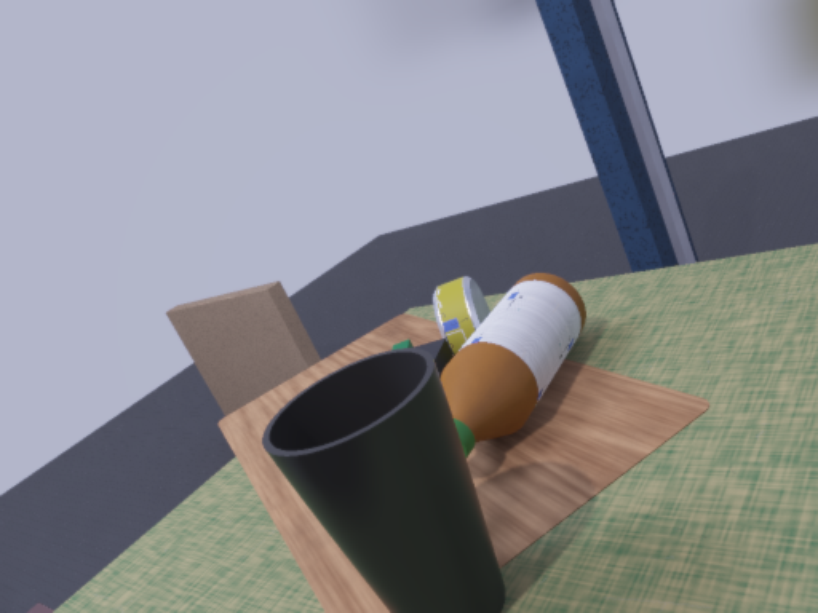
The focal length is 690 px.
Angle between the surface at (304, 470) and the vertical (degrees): 6
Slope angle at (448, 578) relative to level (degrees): 82
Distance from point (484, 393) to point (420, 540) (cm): 16.9
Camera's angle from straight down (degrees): 74
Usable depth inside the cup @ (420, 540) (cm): 13.0
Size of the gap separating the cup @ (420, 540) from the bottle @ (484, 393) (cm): 6.4
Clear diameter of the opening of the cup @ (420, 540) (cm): 8.4
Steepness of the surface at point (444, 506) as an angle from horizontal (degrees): 83
